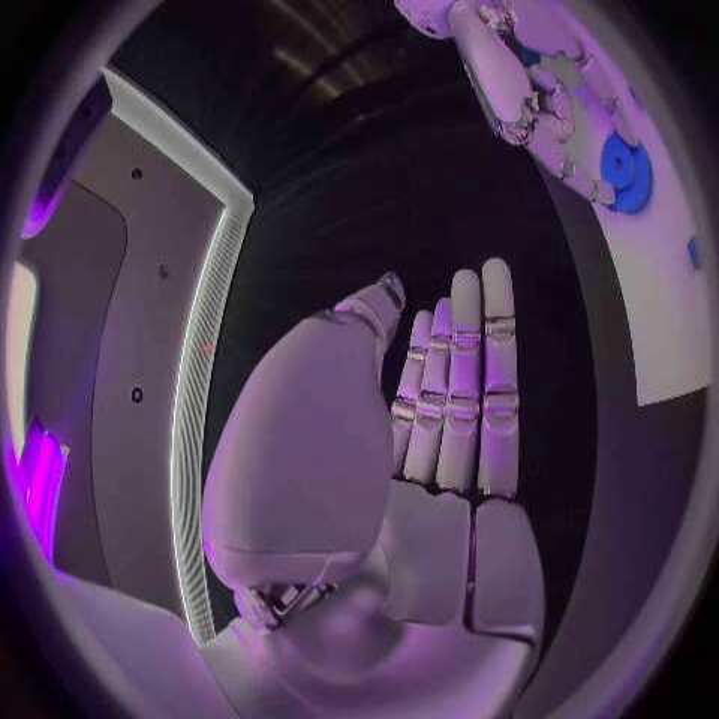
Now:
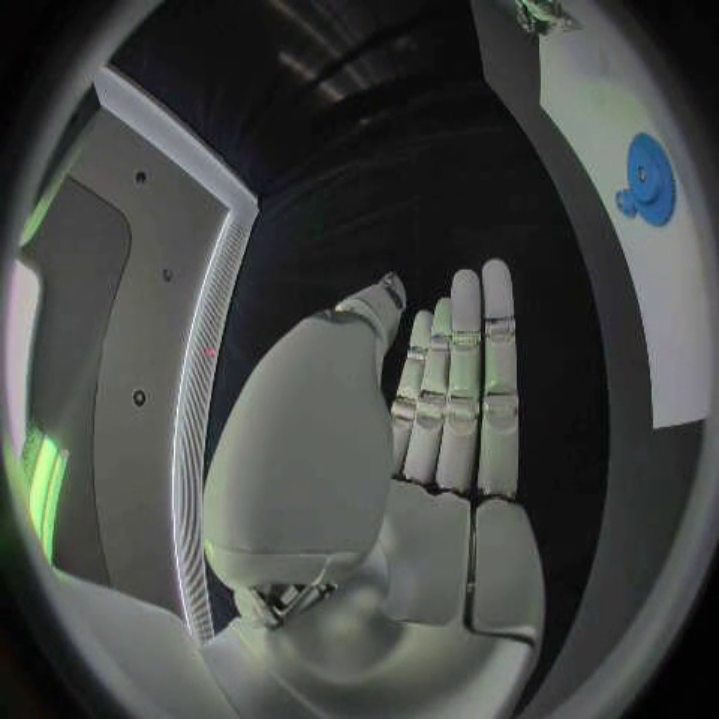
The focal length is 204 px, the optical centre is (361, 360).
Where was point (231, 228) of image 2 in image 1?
[227, 225]
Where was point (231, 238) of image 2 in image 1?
[227, 235]
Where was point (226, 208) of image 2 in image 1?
[222, 205]
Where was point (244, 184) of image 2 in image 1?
[240, 181]
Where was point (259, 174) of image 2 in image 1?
[256, 170]
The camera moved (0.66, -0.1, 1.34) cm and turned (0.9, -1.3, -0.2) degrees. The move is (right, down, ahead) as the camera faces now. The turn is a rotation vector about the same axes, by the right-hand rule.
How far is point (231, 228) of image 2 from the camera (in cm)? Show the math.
In image 1: (227, 225)
Lens distortion: too large to triangulate
Depth ≈ 124.4 cm
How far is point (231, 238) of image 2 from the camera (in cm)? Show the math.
In image 1: (227, 235)
Lens distortion: too large to triangulate
Depth ≈ 124.6 cm
